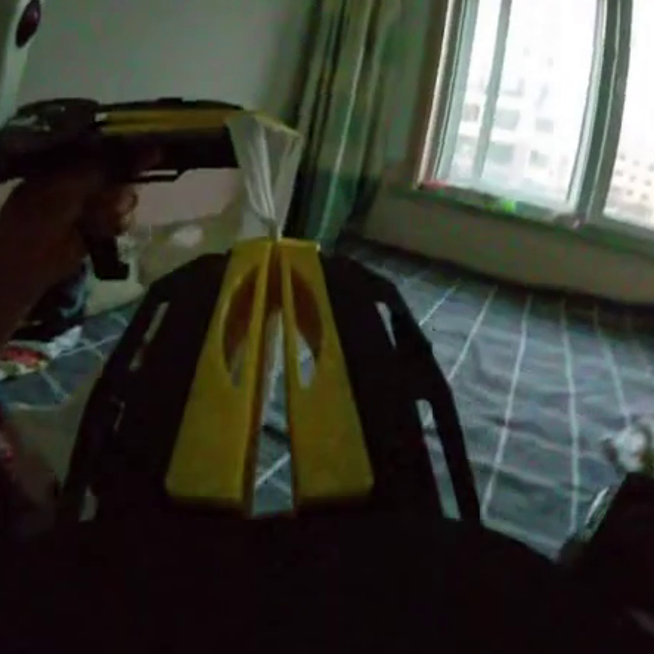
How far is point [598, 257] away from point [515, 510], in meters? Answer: roughly 2.291 m
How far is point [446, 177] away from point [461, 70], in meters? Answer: roughly 0.858 m
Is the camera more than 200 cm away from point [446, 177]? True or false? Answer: true
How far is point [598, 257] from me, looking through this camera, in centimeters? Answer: Depth: 258.7 cm.
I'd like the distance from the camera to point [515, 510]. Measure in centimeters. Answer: Roughly 104.7 cm from the viewpoint.
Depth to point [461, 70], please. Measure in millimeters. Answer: Estimated at 2685 mm.
